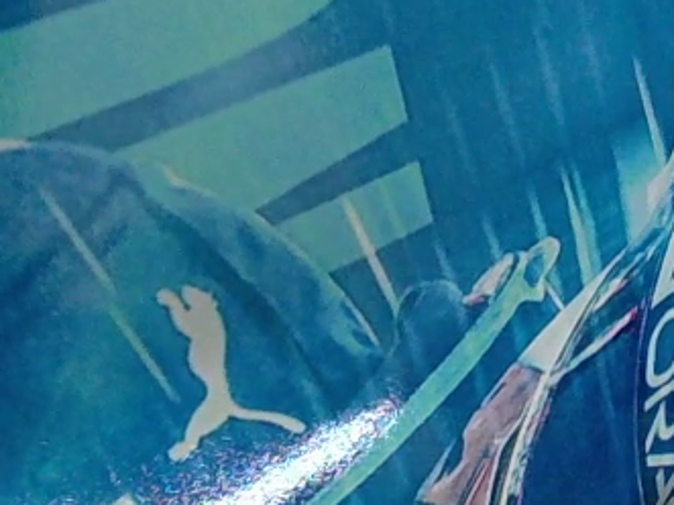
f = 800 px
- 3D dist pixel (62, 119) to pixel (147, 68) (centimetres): 1.1
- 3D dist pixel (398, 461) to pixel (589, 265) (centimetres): 4.3
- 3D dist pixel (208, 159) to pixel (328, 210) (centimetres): 1.7
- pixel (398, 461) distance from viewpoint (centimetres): 11.6
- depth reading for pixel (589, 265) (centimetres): 12.6
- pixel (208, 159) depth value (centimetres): 9.2
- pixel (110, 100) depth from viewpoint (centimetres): 8.6
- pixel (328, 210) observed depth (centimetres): 10.1
